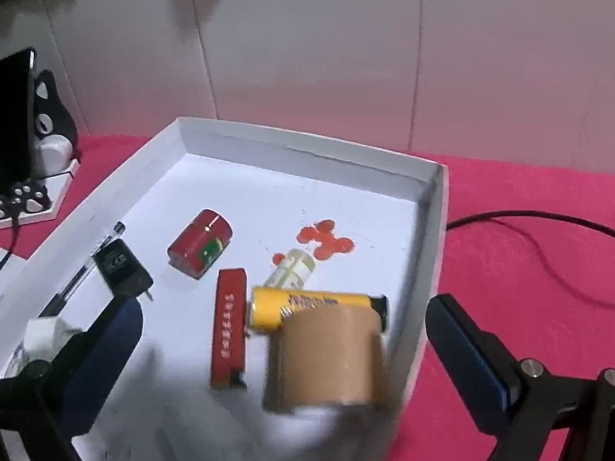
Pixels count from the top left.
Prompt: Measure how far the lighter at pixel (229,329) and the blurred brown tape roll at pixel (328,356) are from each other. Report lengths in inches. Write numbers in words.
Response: Three inches.

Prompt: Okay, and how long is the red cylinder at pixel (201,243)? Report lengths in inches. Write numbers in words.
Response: Two inches.

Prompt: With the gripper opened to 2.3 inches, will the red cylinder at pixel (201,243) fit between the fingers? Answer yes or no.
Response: Yes.

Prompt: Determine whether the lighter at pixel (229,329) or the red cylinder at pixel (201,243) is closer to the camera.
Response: The lighter.

